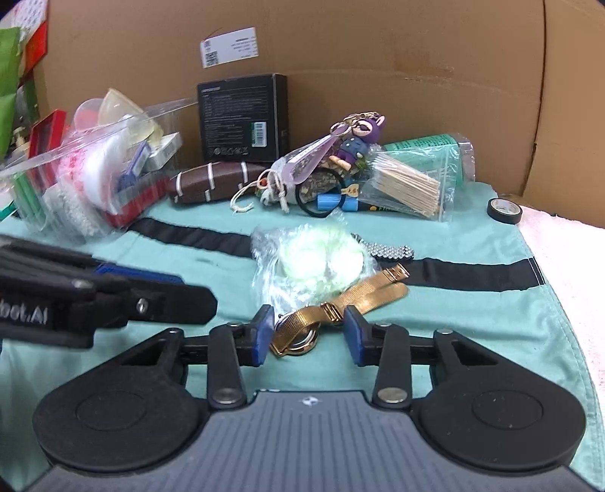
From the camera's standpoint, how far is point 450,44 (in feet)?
0.748

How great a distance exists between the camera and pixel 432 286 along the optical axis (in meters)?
0.195

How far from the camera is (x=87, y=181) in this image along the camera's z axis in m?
0.218

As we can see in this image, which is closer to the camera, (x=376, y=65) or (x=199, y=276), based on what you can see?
(x=199, y=276)

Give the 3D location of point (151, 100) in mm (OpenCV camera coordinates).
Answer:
(-245, -224, 341)

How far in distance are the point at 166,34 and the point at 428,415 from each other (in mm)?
463

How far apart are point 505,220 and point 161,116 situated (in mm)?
415

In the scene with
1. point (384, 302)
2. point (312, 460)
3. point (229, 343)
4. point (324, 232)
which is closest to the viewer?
point (312, 460)

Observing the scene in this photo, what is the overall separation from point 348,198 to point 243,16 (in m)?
0.262

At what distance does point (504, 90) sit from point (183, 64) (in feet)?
1.362

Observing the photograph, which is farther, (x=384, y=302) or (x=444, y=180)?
(x=444, y=180)

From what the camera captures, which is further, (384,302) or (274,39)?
(274,39)

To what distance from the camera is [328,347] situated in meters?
0.157

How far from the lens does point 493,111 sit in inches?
10.23

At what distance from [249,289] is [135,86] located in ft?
1.284

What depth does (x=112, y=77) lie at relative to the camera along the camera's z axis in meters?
0.326

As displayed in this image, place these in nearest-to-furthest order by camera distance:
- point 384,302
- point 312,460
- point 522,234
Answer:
1. point 312,460
2. point 384,302
3. point 522,234

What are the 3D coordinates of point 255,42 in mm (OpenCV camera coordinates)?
(-67, -247, 273)

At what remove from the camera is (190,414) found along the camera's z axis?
47 mm

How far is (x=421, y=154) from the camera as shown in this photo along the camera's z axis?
25.4 cm

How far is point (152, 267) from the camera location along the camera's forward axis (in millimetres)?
222

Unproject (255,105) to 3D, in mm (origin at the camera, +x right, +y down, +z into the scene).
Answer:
(-61, -154, 279)

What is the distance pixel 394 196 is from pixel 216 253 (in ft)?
0.585
